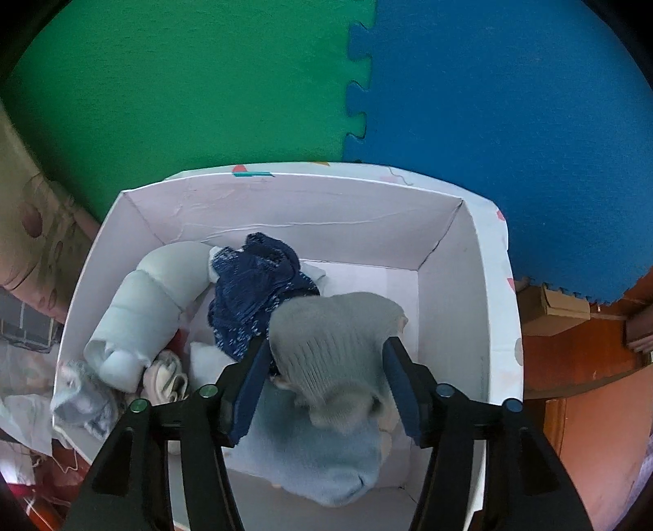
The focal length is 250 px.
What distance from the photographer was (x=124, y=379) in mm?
114

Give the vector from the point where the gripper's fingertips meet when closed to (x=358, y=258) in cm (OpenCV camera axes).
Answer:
(3.2, -5.5, 11.8)

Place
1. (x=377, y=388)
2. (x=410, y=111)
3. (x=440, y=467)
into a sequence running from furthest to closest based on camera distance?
1. (x=410, y=111)
2. (x=377, y=388)
3. (x=440, y=467)

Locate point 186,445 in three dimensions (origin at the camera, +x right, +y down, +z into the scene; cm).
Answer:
(-3.7, 4.5, 4.8)

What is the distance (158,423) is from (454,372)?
0.531 ft

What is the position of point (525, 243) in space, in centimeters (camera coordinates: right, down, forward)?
(41.6, -7.0, 39.7)

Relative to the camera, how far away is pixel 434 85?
21.0 cm

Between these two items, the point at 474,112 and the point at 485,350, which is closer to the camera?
the point at 485,350

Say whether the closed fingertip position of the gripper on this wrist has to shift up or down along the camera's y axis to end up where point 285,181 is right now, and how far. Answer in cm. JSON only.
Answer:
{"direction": "up", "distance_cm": 10.9}

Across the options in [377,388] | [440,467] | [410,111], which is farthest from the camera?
[410,111]

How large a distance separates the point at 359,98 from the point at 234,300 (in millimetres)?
273

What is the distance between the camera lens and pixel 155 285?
15.3 centimetres

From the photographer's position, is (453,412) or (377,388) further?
(377,388)

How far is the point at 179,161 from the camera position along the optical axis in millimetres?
349

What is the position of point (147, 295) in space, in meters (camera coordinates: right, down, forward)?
(-0.125, 0.013, 0.143)

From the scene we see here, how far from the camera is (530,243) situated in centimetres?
39.2

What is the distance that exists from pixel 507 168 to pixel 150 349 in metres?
0.467

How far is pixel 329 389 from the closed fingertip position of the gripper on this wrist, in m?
0.030

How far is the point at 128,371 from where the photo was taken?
117 mm

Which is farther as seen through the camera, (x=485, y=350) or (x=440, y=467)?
(x=485, y=350)

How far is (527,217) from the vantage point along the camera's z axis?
342mm

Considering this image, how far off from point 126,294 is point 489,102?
0.415m

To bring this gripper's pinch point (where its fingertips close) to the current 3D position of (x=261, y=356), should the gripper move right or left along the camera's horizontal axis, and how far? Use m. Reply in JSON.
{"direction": "left", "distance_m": 0.028}

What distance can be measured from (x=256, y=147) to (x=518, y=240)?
0.513 m

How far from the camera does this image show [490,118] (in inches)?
8.78

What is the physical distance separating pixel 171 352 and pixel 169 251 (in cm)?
8.3

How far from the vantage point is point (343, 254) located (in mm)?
246
